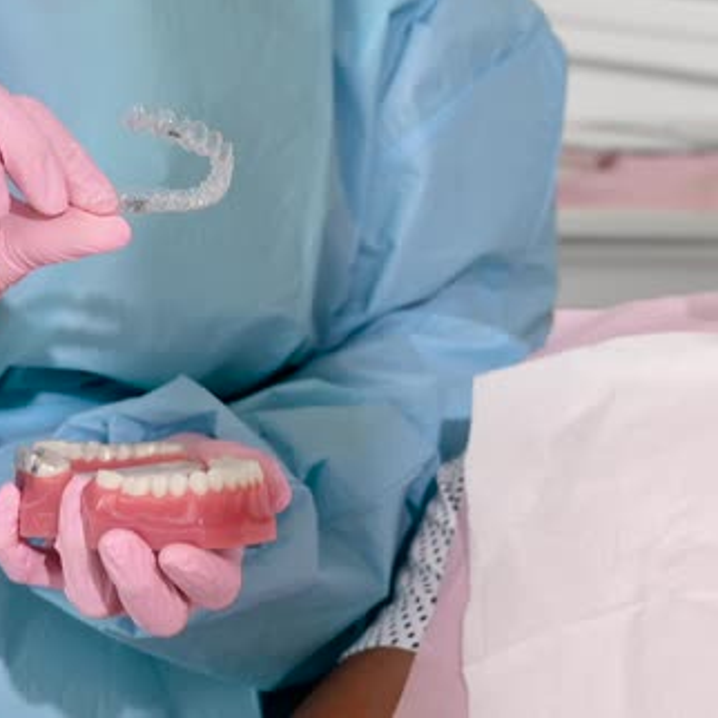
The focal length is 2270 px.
how far away is the dental jaw model at <154, 491> from the camera in this shot
(Unit: inches) Round it. Spell it out.
Answer:
thirty-two inches
Estimate the distance between the camera and point <389, 157>. (Unit: inches) Round it. Spell it out.
Answer:
forty-one inches
Please tell me the depth of point <105, 130> as seen from the camera. (Unit: inches) Round it. Spell it out.
Answer:
thirty-seven inches
Checking: how far is point <353, 264> from my camera right now? (Unit: inches) Round it. Spell it out.
Answer:
forty-one inches
How far into the scene is point <137, 415>, counting from the camera? (Unit: inches) Round it. Spell it out.
Answer:
thirty-seven inches
